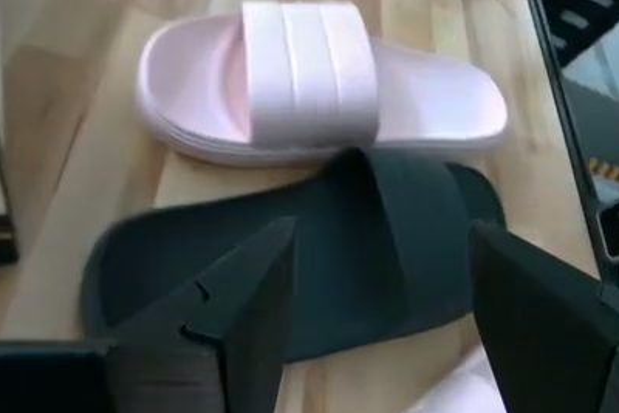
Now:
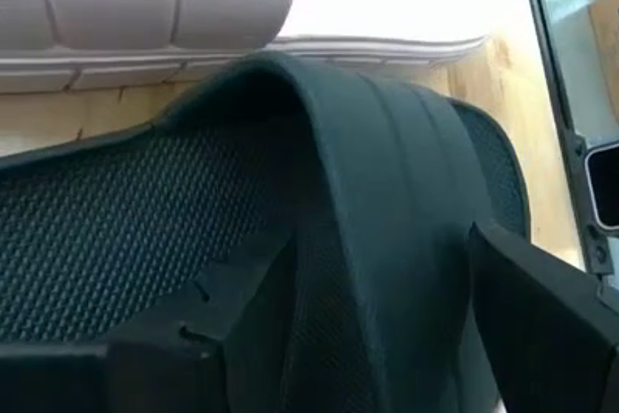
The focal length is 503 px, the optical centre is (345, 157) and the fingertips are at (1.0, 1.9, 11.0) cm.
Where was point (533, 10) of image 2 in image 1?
[561, 119]
